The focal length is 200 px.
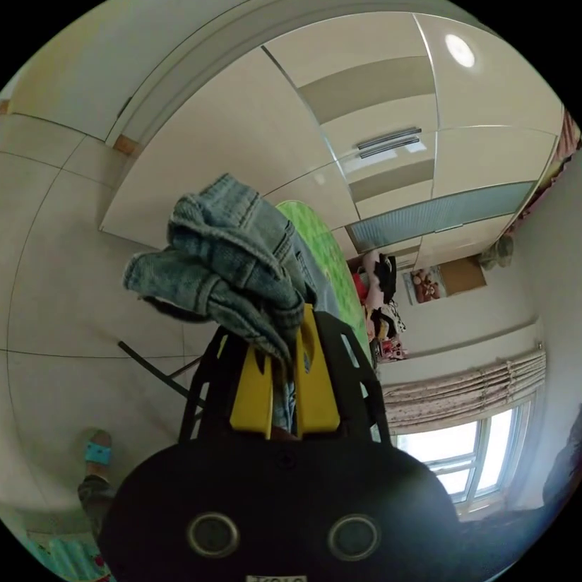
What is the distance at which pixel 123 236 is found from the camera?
76.3 centimetres

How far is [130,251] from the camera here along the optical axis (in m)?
0.820

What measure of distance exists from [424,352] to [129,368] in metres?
2.804

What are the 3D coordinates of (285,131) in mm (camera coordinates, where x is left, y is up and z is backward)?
(8, 493, -500)

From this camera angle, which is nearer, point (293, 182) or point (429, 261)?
point (293, 182)

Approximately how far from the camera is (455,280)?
2045mm

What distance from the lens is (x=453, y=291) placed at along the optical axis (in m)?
2.051

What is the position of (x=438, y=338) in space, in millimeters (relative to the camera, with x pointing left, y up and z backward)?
(-1842, -544, -2020)

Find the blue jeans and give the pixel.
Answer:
(232, 259)

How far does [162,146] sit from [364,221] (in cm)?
102.5

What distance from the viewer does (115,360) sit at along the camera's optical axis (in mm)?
626

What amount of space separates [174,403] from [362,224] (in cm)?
144.3

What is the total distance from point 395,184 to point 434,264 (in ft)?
5.586

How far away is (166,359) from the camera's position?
86.5 centimetres

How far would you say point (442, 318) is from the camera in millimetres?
2060

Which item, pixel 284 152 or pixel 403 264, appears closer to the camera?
pixel 284 152

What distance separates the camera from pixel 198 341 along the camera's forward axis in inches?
42.81

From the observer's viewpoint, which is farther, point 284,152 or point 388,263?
point 388,263
